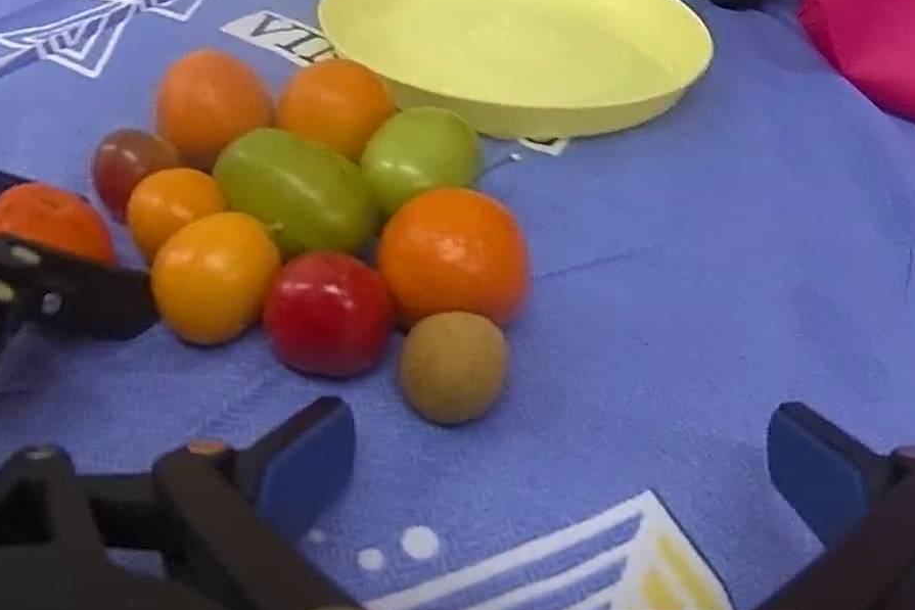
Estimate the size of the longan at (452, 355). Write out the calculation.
Real span: about 2.7 cm
Endpoints: (449, 425), (455, 311)
Span in the image = sqrt((455 - 449)^2 + (425 - 311)^2) = 114 px
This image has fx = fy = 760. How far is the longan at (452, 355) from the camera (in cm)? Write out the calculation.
Depth = focal length * real span / span in the image = 760 * 2.7 / 114 = 18.0 cm
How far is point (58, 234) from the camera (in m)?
0.167
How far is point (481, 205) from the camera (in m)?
0.197
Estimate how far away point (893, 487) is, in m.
0.088
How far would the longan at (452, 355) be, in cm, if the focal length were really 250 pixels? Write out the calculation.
Depth = focal length * real span / span in the image = 250 * 2.7 / 114 = 5.9 cm
